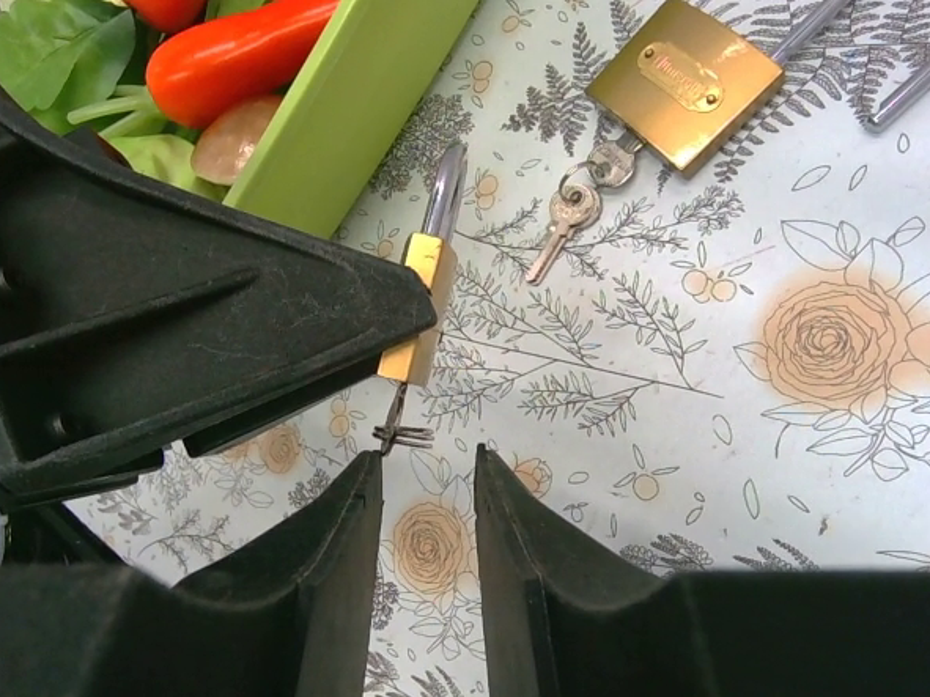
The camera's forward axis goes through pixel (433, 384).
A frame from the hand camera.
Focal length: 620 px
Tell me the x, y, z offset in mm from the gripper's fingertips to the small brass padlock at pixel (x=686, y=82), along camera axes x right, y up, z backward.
(93, 128, -72)
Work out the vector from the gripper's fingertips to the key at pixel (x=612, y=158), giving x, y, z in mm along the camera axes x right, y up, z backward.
(72, 108, -92)
